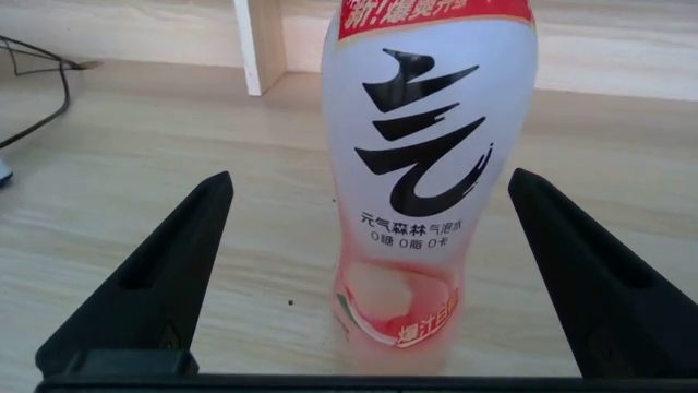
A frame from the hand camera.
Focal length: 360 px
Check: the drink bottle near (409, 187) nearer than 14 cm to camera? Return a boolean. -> true
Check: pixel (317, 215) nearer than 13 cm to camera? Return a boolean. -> false
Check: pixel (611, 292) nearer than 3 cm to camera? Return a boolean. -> false
